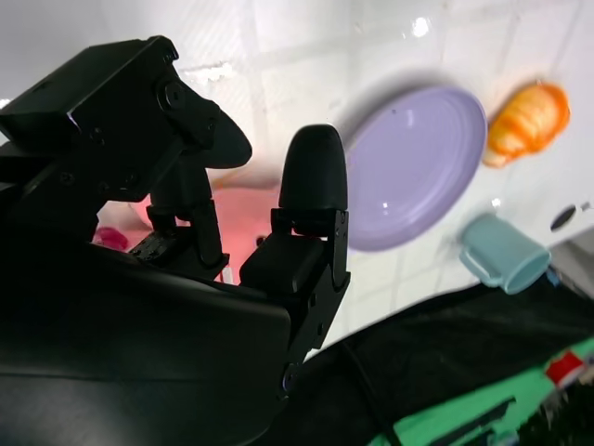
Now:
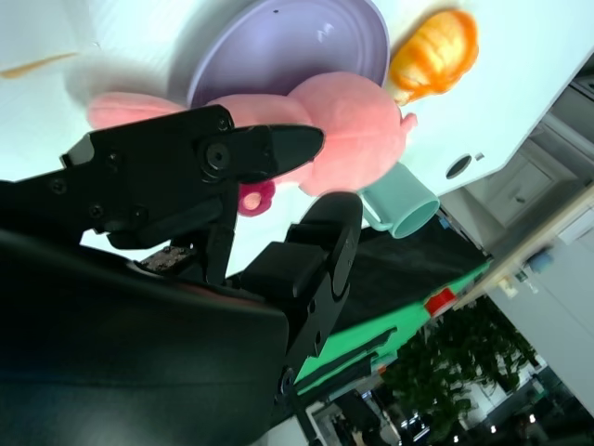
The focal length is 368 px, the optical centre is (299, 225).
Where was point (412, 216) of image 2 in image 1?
[523, 270]
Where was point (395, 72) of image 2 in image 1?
[493, 141]
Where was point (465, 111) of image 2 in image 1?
[563, 166]
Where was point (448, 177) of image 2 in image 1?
[553, 229]
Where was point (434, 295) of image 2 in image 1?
[556, 360]
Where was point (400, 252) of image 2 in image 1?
[509, 312]
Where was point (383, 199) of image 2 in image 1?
[490, 254]
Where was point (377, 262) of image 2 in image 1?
[483, 324]
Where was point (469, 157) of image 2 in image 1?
[573, 208]
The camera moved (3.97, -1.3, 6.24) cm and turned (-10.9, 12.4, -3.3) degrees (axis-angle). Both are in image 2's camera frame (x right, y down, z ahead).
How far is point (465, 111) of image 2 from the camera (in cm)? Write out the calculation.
Match in image 1: (563, 166)
Lens distortion: small
With the camera's turn undone = (563, 166) rotated by (10.9, -12.4, 3.3) degrees = (470, 115)
Shift in x = 470 - 465 = 5 px, too small to triangulate
Depth ≈ 53.9 cm
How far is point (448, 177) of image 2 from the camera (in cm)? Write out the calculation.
Match in image 1: (553, 229)
Lens distortion: small
With the camera's turn undone = (553, 229) rotated by (10.9, -12.4, 3.3) degrees = (453, 173)
Shift in x = 453 - 448 = 5 px, too small to triangulate
Depth ≈ 69.4 cm
